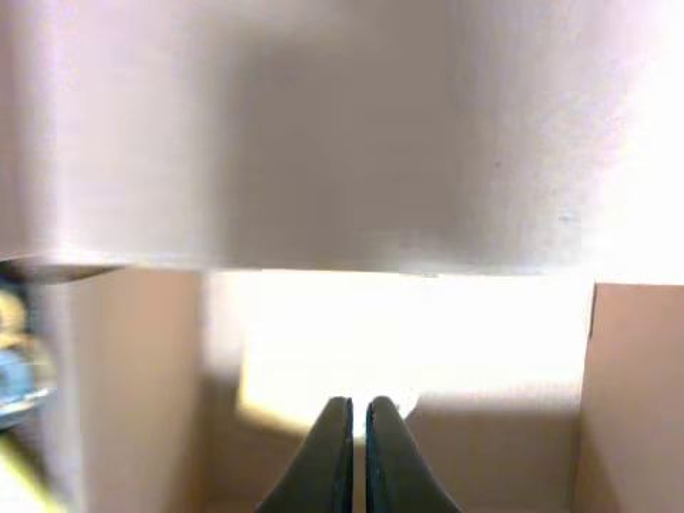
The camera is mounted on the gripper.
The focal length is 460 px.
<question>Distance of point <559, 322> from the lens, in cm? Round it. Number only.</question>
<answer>21</answer>
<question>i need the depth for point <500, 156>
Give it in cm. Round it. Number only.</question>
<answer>11</answer>
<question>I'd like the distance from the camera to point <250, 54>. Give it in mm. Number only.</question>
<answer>104</answer>
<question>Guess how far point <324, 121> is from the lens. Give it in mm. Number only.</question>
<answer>106</answer>
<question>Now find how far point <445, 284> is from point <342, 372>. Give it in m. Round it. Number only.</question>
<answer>0.06</answer>
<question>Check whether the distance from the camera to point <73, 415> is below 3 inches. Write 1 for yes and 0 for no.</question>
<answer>0</answer>
